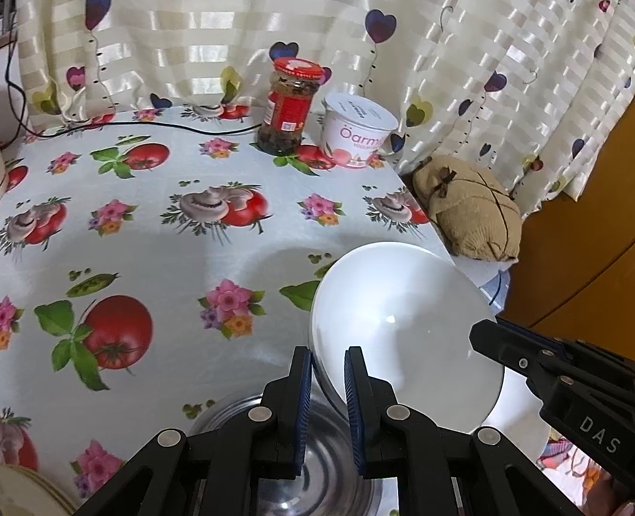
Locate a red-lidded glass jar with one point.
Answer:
(290, 106)

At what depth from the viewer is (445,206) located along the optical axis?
56.9 cm

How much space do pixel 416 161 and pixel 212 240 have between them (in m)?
0.530

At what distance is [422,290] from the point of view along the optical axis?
174 mm

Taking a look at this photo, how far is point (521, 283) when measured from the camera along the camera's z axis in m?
0.839

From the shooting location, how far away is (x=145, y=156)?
337mm

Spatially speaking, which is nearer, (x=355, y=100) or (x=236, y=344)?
(x=236, y=344)

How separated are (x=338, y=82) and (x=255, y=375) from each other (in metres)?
0.501

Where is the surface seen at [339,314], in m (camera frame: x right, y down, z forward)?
(0.012, 0.030, 0.155)

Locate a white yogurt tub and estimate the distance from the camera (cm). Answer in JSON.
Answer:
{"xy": [355, 132], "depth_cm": 38.1}

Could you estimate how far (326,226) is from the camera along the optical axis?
338 mm

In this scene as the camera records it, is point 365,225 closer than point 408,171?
Yes

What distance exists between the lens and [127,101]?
0.371 metres

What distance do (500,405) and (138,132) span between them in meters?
0.590

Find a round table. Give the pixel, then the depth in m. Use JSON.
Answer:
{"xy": [148, 256], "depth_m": 0.250}

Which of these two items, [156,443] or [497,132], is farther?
[497,132]

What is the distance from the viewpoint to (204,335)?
22.1 cm

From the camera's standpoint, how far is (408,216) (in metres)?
0.396

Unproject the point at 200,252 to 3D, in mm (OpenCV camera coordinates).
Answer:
(-112, -6, 269)

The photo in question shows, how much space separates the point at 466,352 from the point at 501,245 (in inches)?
19.90
